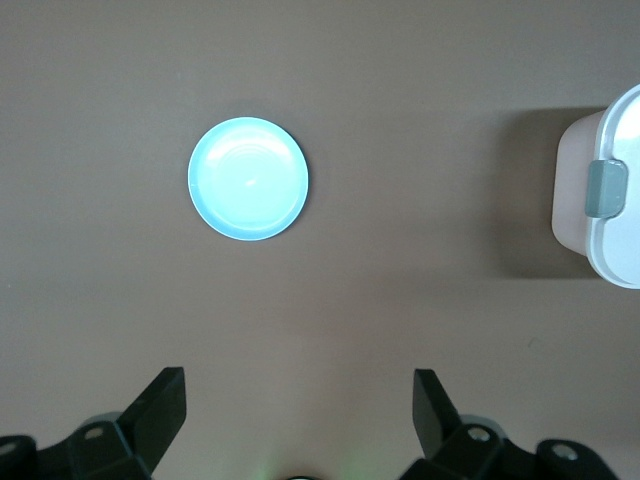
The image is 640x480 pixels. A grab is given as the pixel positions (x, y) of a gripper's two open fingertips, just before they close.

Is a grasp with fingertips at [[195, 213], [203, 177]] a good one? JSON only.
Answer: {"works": false, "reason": "slips"}

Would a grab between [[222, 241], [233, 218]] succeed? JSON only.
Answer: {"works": true}

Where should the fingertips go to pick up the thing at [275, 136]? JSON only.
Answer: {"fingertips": [[242, 111], [245, 137]]}

